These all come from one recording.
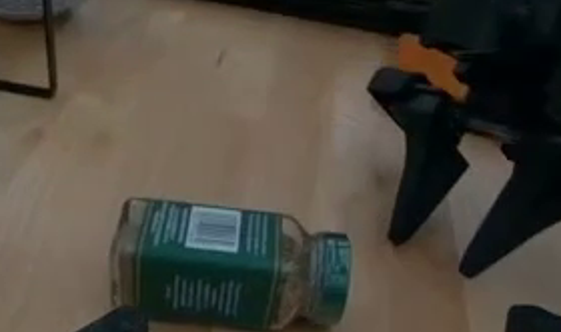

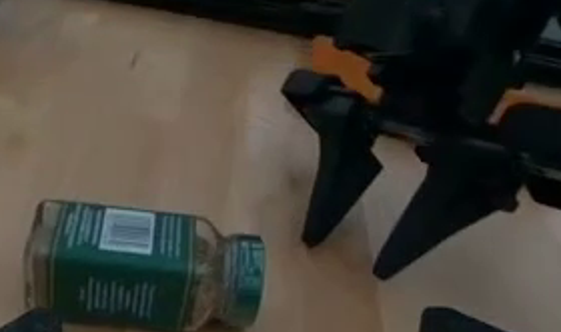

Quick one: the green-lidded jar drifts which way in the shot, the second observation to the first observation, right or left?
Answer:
right
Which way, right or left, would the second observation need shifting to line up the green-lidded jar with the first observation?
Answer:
right
